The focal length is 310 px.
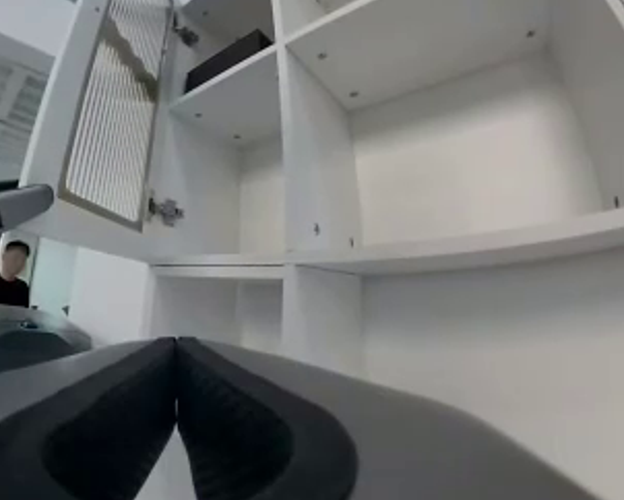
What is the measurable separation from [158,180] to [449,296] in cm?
52.4

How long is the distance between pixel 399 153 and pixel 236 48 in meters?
0.358

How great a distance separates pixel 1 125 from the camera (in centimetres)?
159.9

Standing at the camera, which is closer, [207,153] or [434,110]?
[434,110]

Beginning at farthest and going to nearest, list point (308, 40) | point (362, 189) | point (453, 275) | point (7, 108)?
1. point (7, 108)
2. point (362, 189)
3. point (453, 275)
4. point (308, 40)

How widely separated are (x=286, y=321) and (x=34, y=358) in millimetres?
609

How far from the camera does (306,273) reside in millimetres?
392

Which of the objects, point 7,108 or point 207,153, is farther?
point 7,108

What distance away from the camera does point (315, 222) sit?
0.425 meters

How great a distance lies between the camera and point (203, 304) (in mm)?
594

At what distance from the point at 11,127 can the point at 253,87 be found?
9.103ft

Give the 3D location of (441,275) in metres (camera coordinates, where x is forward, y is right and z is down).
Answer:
(0.523, 0.202, 0.043)

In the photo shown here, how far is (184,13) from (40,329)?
0.876 m

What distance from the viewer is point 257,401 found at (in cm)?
8.1

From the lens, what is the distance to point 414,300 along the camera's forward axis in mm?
538

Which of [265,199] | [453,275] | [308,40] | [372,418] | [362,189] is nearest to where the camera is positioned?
[372,418]

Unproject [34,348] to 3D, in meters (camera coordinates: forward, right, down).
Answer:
(0.516, -0.587, 0.263)

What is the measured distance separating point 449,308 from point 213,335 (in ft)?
1.387

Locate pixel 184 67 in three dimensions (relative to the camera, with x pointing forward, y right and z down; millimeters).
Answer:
(575, -256, -406)

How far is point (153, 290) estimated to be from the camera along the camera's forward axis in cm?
48.8

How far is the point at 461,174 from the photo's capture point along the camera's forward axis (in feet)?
1.717

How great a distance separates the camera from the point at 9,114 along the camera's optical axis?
5.023ft

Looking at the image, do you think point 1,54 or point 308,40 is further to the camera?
point 1,54
